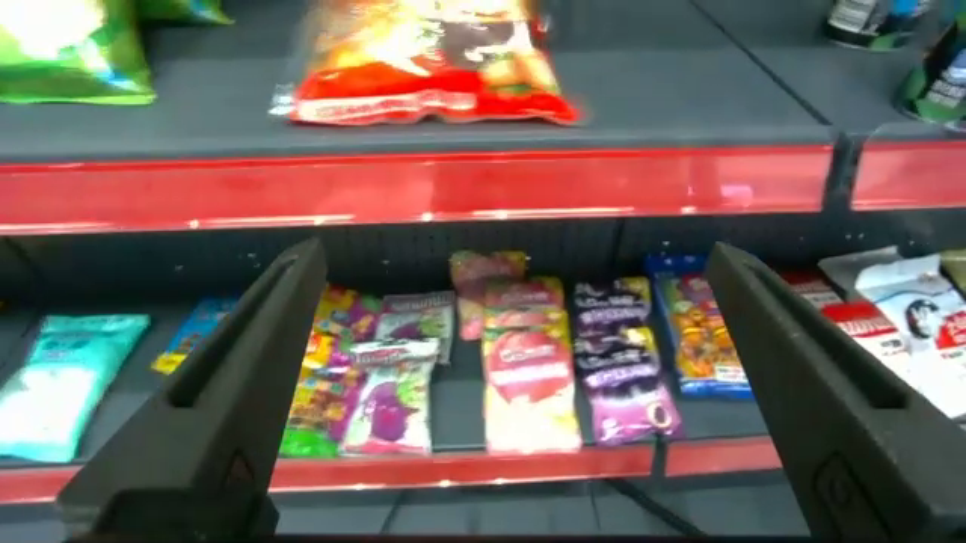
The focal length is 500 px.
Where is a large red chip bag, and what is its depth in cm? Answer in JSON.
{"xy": [417, 59], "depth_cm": 29.4}
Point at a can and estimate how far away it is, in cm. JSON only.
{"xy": [870, 24], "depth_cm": 38.2}
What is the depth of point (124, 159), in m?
0.291
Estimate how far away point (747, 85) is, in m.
0.351
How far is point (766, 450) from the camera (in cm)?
60.1
